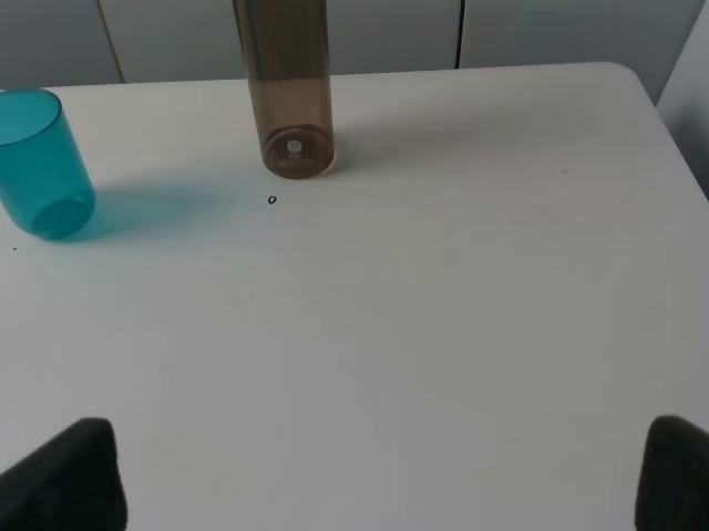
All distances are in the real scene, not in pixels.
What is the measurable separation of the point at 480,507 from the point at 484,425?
0.051m

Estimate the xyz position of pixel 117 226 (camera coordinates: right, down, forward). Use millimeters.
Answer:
(-184, -32, 524)

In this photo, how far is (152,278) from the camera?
0.488 meters

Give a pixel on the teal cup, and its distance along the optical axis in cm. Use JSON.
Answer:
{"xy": [40, 163], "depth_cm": 46.6}

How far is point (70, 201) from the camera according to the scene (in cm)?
50.2

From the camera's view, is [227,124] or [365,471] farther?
[227,124]

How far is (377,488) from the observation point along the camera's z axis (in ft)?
1.258

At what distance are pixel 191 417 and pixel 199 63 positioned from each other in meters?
0.524

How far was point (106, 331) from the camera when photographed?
1.499ft

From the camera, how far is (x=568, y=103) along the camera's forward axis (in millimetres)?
635

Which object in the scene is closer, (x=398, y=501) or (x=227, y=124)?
(x=398, y=501)

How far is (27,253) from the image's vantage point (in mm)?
504

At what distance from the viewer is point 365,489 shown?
383 millimetres

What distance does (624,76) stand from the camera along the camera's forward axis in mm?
662

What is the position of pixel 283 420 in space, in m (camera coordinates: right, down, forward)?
(-0.045, 0.094, 0.412)

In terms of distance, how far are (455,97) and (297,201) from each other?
0.205 m

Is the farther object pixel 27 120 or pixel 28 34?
pixel 28 34

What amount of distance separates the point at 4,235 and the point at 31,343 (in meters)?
0.112
